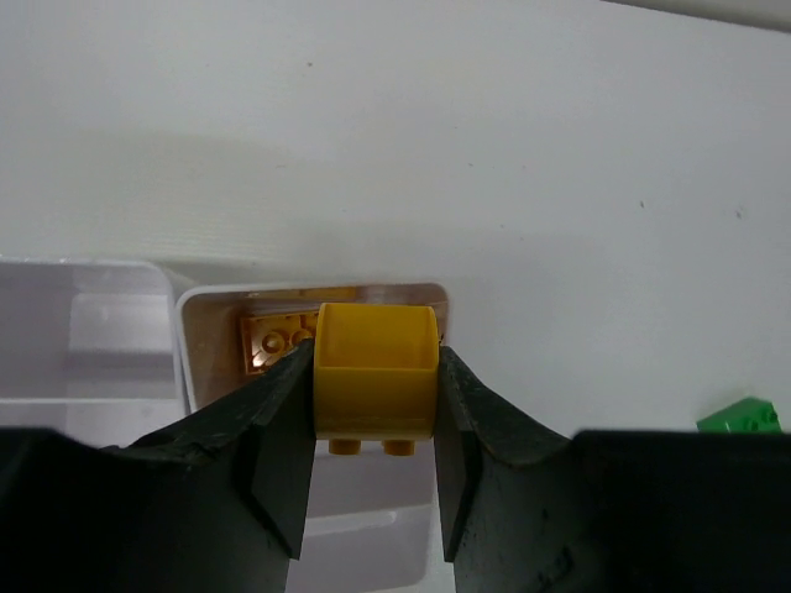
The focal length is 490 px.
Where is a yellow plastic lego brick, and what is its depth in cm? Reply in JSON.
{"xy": [377, 351], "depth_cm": 13.1}
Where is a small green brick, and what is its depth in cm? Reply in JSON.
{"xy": [754, 414], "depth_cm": 33.1}
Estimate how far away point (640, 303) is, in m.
0.34
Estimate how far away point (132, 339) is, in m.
0.28
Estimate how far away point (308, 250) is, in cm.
30.0
